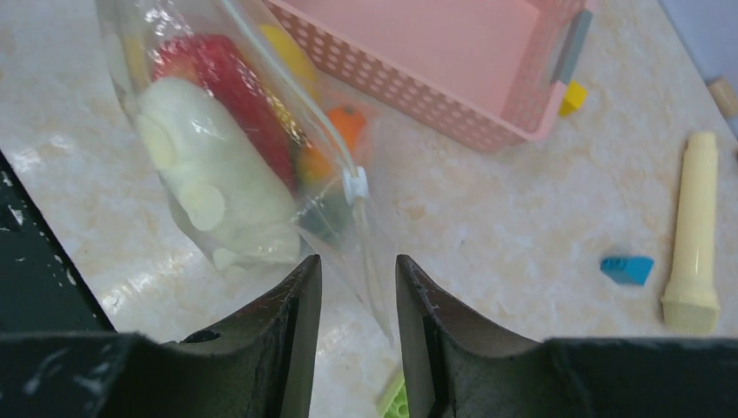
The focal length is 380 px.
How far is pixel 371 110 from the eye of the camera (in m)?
0.375

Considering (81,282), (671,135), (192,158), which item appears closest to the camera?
(192,158)

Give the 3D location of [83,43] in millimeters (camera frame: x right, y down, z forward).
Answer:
(-249, -146, 323)

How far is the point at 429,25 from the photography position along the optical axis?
0.396 m

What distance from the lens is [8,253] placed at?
294 mm

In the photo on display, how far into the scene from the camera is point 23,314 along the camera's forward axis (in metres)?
0.291

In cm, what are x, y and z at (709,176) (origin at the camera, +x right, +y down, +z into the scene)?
(39.1, -4.0, 42.7)

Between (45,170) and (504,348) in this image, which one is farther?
(45,170)

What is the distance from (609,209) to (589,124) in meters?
0.100

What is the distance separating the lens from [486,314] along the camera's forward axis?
0.381 metres

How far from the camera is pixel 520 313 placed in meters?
0.390

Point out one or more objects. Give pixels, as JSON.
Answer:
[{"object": "zipper", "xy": [297, 97]}]

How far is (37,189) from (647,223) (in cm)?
61.5

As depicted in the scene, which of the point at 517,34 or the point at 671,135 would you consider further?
the point at 671,135

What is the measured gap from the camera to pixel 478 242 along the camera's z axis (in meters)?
0.386

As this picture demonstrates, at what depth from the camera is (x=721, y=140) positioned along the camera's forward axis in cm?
47.6

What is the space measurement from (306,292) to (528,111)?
1.033 ft

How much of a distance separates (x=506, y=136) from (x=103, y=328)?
37.7 cm
